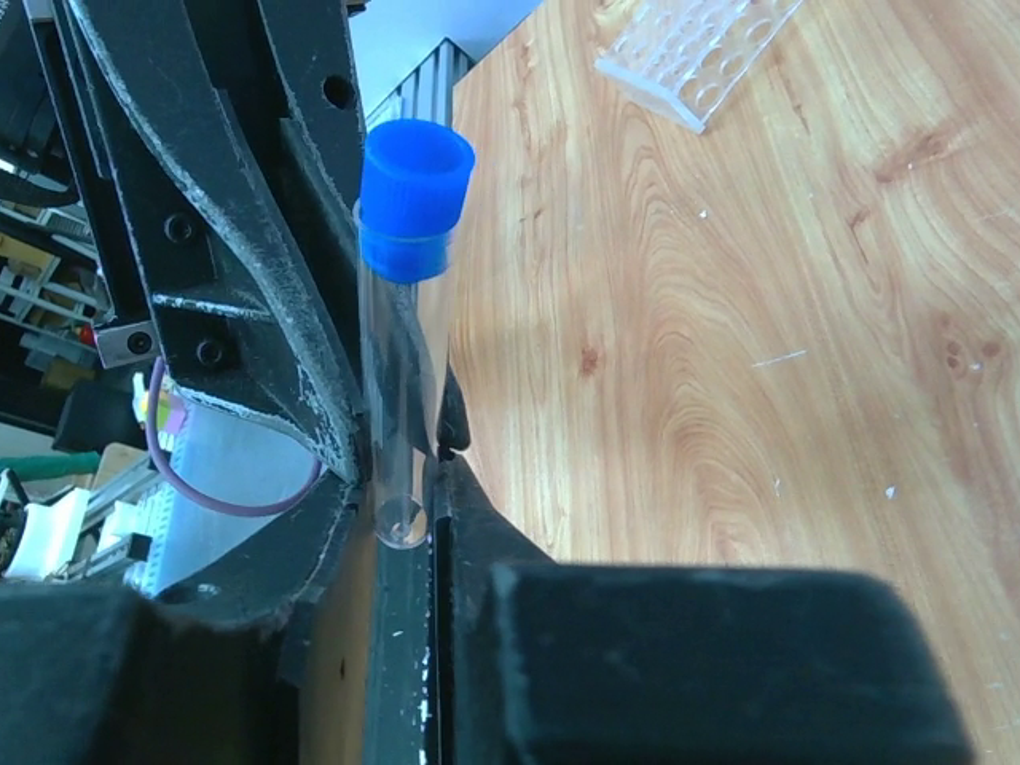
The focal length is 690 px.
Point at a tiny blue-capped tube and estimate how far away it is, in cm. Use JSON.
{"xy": [419, 155], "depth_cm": 7.8}
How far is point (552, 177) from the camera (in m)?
0.46
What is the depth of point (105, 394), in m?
4.00
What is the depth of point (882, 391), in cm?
25.3
